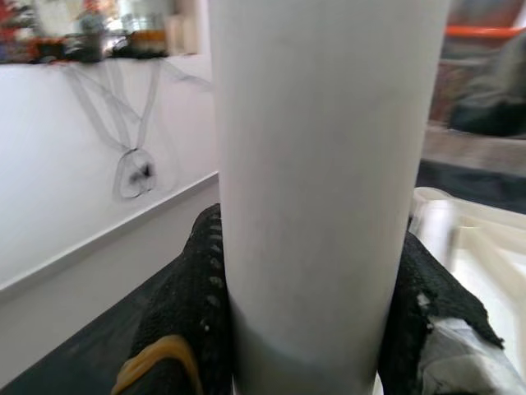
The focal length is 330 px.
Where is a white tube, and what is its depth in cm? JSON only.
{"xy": [324, 81], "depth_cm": 5.1}
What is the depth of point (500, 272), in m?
0.356
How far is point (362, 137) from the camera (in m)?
0.053
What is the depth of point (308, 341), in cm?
5.7
